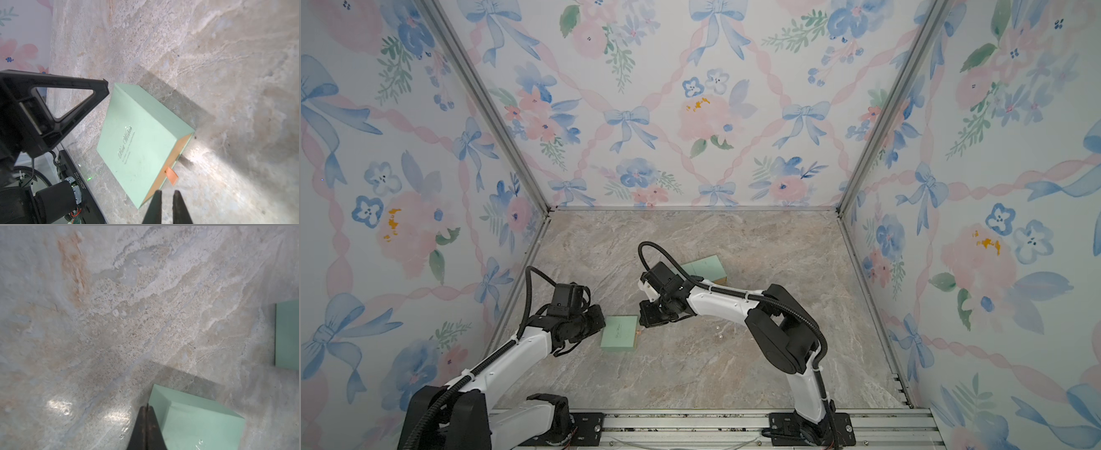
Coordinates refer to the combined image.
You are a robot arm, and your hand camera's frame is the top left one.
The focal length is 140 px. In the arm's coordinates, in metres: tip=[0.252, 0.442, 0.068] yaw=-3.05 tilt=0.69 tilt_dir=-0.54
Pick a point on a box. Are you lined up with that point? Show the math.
Box: at (142, 142)
Where the gripper would land, going straight down: (199, 170)
Gap right in the image ~ -0.042 m
Gap up in the image ~ 0.029 m
Image right, in the arm's axes = (cos(yaw), sin(yaw)) = (cos(-3.05), sin(-3.05)) = (-0.996, -0.091)
Image up, in the arm's axes = (-sin(yaw), cos(yaw)) = (0.091, -0.996)
Move = gap right * image right + gap up * image up = -0.042 * (-0.996, -0.091) + 0.029 * (0.091, -0.996) = (0.044, -0.025) m
Goal = tip + move = (0.252, 0.442) + (0.044, -0.025) = (0.296, 0.417) m
Distance to move = sqrt(0.044**2 + (-0.025)**2) = 0.051 m
Lined up (within 0.02 m)? 0.051 >= 0.02, so no
